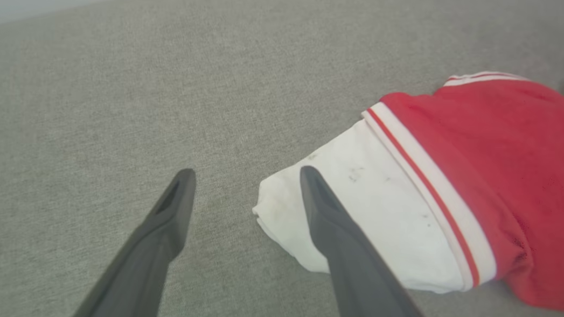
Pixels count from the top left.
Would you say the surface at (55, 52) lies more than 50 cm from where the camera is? nope
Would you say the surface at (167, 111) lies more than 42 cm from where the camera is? nope
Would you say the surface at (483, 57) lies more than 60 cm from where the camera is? nope
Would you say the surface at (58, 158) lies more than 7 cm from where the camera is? yep
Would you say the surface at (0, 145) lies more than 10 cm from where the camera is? yep
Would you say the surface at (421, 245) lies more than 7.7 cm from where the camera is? yep
